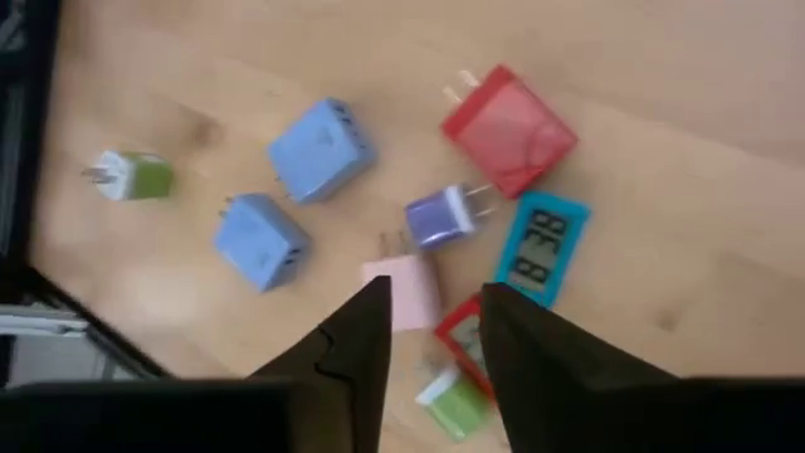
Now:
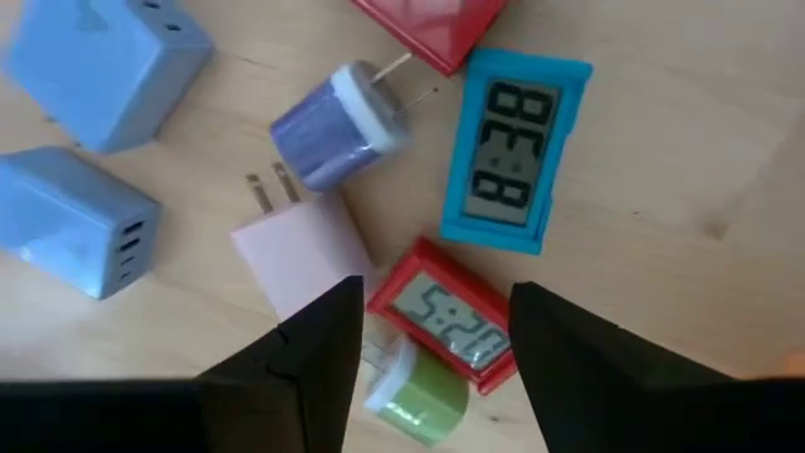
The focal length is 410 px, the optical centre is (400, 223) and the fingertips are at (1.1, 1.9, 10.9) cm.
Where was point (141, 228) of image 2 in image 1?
[298, 253]
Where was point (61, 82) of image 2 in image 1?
[295, 162]
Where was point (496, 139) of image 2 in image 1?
[532, 239]
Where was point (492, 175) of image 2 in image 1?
[527, 260]
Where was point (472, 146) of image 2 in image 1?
[518, 241]
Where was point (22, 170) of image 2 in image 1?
[248, 203]
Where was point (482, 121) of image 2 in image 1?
[526, 228]
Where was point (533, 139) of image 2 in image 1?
[554, 243]
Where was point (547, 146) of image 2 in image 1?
[562, 249]
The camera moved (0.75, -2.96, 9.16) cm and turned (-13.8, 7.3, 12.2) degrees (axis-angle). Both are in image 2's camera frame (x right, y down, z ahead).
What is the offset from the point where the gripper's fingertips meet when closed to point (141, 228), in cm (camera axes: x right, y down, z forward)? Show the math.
Same point in image 1: (298, 253)
Lens distortion: small
Without the rotation = (298, 253) rotated by (13.8, -7.3, -12.2) degrees = (238, 181)
Shift in x = 238 − 141 = 97 px
Pixels from centre = 238 − 400 = -162 px
Depth = (focal length × move right − pixels from centre × move ahead) ÷ shift = (410 × 0.75 − (-162) × 9.16) ÷ 97 = (307.5 − (-1483.92)) ÷ 97 = 1791.42 ÷ 97 = 18.5 cm
Right of the camera = (x − centre x) × depth ÷ focal length = (141 − 400) × 18.5 ÷ 410 = -11.7 cm
Down from the camera = (y − centre y) × depth ÷ focal length = (228 − 223) × 18.5 ÷ 410 = 0.2 cm
From the fingertips = (right, down, depth) − fingertips = (-11.7, 0.2, 18.5) − (1.1, 1.9, 10.9) = (-12.8, -1.7, 7.6) cm
Would closing now pinch that exact spot? no
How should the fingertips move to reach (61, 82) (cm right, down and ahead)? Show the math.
Same point in image 1: (295, 162)
Lens distortion: small
Without the rotation = (295, 162) rotated by (13.8, -7.3, -12.2) degrees = (205, 83)
Shift in x = 205 − 61 = 144 px
Pixels from centre = 205 − 400 = -195 px
Depth = (focal length × move right − pixels from centre × move ahead) ÷ shift = (410 × 0.75 − (-195) × 9.16) ÷ 144 = (307.5 − (-1786.2)) ÷ 144 = 2093.7 ÷ 144 = 14.5 cm
Right of the camera = (x − centre x) × depth ÷ focal length = (61 − 400) × 14.5 ÷ 410 = -12.0 cm
Down from the camera = (y − centre y) × depth ÷ focal length = (82 − 223) × 14.5 ÷ 410 = -5.0 cm
From the fingertips = (right, down, depth) − fingertips = (-12.0, -5.0, 14.5) − (1.1, 1.9, 10.9) = (-13.1, -6.9, 3.6) cm
Would closing now pinch that exact spot? no
